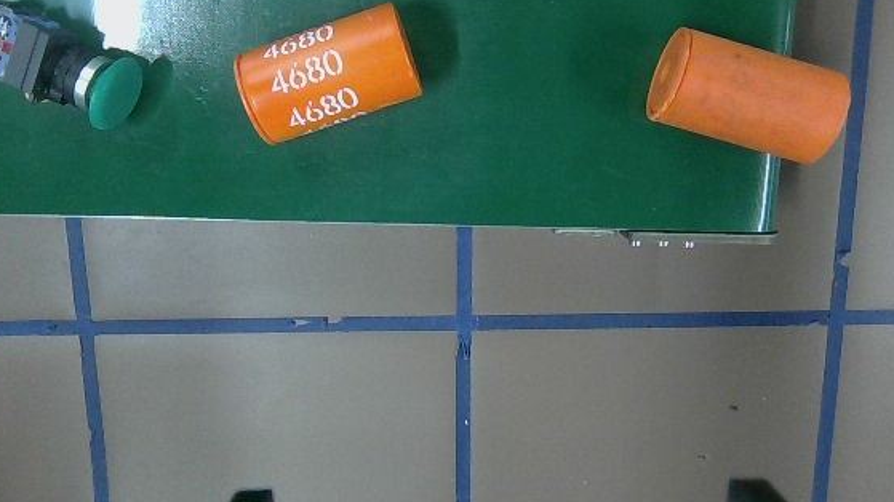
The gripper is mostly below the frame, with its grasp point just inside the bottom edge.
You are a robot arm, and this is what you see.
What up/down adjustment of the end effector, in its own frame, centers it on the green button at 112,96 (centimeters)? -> In the end effector's frame, the vertical correction needed to align with the green button at 112,96 is 10.2 cm up.
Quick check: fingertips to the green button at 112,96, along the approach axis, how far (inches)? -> 8.7 in along the approach axis.
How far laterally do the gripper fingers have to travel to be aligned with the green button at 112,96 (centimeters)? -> Roughly 17.6 cm to the left for the green button at 112,96.
